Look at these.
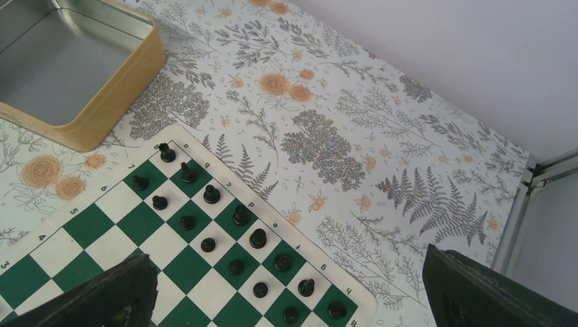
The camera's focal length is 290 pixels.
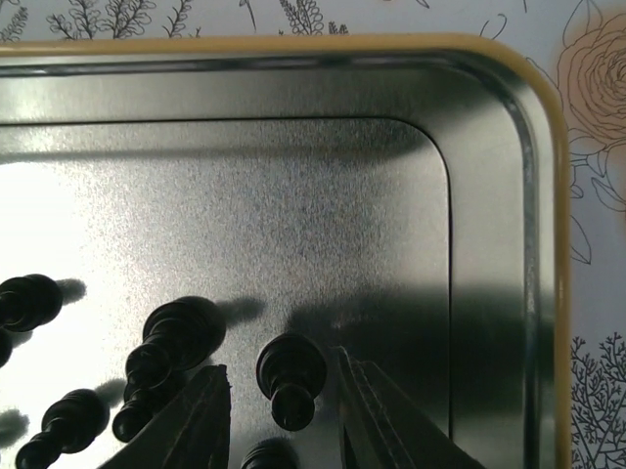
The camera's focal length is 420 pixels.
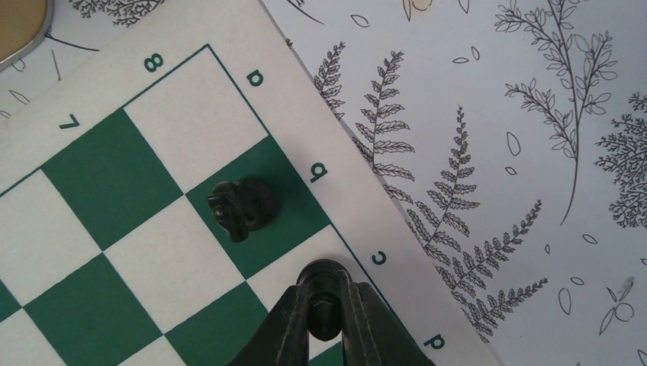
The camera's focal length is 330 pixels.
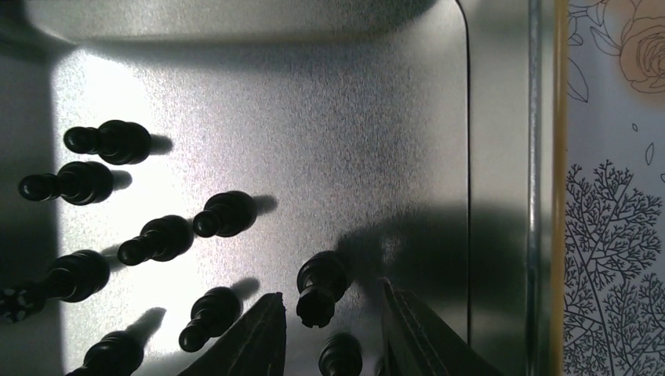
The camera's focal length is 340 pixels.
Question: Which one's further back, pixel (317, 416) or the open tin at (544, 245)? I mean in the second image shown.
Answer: pixel (317, 416)

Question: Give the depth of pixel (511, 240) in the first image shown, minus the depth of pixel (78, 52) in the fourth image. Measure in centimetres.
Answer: 26.7

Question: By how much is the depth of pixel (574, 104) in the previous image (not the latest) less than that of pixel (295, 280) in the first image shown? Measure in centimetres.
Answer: 21.4

